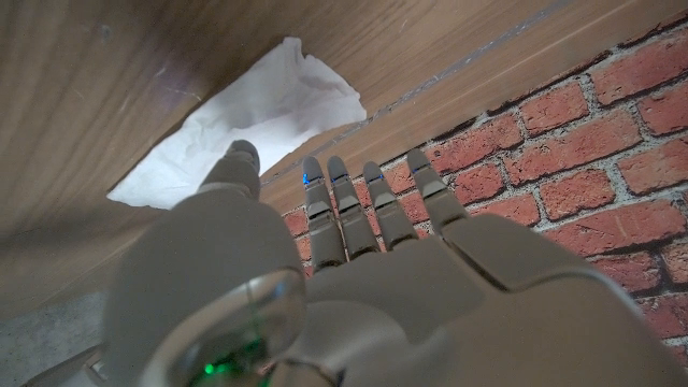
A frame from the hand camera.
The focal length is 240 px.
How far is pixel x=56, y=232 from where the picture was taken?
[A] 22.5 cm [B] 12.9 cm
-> A
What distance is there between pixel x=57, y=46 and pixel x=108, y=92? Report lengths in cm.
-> 2.6 cm
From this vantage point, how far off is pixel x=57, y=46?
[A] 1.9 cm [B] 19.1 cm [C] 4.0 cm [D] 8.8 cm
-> D
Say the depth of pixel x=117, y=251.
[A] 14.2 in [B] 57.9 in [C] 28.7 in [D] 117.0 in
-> A
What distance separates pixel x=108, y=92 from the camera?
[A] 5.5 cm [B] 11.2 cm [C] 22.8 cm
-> B
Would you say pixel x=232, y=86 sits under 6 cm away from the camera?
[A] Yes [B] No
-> B
